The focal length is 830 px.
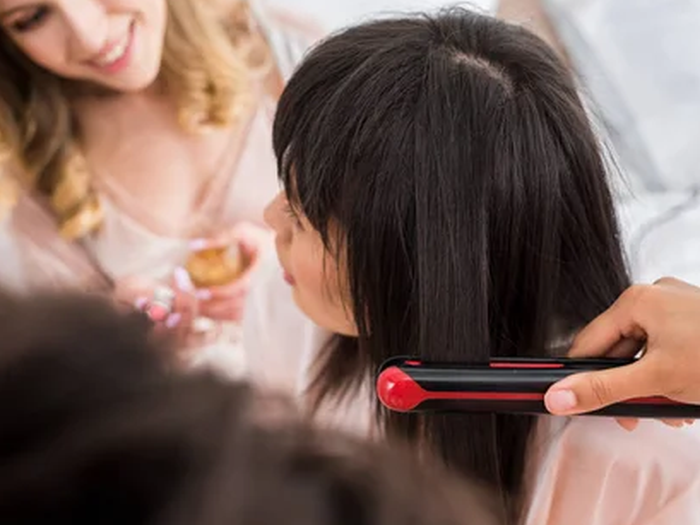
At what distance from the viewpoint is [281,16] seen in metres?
1.09

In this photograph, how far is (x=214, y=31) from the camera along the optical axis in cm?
104

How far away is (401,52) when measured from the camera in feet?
1.79

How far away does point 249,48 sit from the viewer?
1111 mm

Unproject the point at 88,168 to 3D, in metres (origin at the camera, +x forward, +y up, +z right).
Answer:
(1.03, 0.12, -0.32)

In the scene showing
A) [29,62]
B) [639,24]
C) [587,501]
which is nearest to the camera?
[587,501]

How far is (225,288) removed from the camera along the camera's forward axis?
100 centimetres

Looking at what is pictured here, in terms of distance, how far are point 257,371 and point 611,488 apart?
0.41m

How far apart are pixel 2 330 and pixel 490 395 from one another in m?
0.30

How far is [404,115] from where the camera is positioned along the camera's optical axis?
524 mm

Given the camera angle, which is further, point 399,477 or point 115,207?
point 115,207

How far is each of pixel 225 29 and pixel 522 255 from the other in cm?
70

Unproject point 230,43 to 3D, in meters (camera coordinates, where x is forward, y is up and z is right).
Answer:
(1.09, 0.29, -0.16)

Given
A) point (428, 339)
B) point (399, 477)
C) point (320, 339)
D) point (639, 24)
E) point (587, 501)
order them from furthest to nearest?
point (639, 24)
point (320, 339)
point (587, 501)
point (428, 339)
point (399, 477)

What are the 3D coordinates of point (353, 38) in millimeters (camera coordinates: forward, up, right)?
(575, 155, 2)

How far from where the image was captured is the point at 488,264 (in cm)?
54

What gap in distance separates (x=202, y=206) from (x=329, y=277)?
0.51 m

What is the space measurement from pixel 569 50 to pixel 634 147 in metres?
0.19

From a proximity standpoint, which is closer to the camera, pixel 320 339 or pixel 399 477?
pixel 399 477

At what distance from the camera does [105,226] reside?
1.03 meters

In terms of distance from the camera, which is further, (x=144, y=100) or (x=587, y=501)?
(x=144, y=100)

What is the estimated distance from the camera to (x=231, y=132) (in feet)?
3.52

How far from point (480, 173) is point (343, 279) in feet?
0.42
